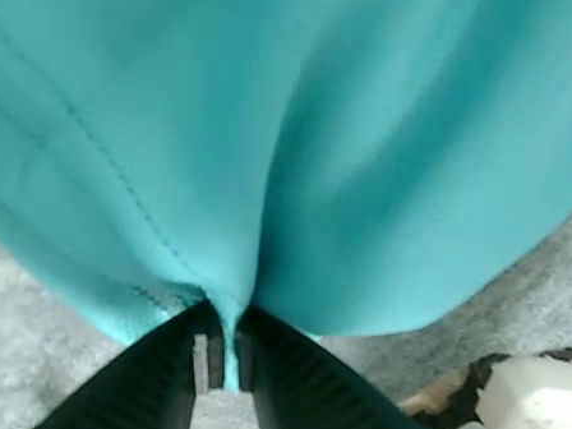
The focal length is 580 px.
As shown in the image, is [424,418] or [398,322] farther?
[424,418]

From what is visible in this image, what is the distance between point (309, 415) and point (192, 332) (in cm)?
3.2

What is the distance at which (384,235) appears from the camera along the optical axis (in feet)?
0.44

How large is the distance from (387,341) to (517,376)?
5.2cm

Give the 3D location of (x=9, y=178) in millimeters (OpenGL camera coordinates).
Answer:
(-46, 6, -94)

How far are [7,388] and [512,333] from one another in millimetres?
140

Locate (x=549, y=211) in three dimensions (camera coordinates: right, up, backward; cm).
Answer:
(6.5, 0.1, -14.6)

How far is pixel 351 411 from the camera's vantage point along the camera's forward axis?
0.313 ft

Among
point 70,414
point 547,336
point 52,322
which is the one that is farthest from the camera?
point 547,336

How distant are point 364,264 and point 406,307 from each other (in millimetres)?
17

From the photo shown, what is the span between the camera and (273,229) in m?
0.13

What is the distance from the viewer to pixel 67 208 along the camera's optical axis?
0.10m

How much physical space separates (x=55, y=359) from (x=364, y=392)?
6.9cm

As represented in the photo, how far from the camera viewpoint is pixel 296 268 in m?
0.14

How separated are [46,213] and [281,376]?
5.2 cm

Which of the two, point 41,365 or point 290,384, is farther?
point 41,365

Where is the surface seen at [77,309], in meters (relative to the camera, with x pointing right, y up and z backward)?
(-0.042, -0.019, -0.115)

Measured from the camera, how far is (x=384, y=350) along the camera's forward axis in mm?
161

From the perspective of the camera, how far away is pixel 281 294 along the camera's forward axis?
0.455 ft

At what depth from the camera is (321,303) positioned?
13.9 cm

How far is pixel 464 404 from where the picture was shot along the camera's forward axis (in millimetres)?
195

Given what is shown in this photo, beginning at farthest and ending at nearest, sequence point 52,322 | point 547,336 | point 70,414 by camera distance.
1. point 547,336
2. point 52,322
3. point 70,414

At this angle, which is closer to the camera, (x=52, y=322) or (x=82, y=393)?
(x=82, y=393)
